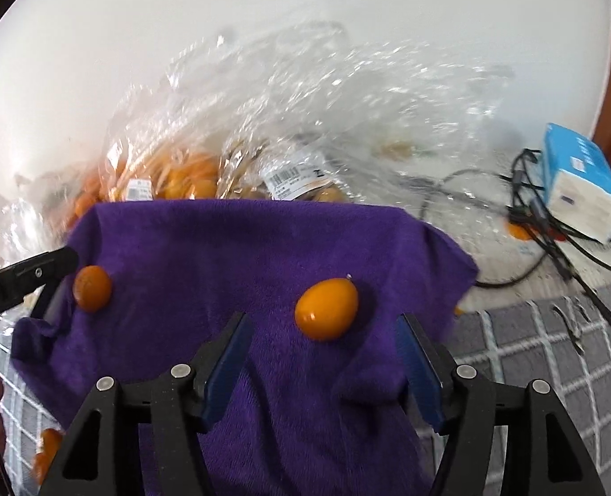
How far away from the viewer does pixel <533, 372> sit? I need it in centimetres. 11.1cm.
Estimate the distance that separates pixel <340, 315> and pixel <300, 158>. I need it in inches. 5.0in.
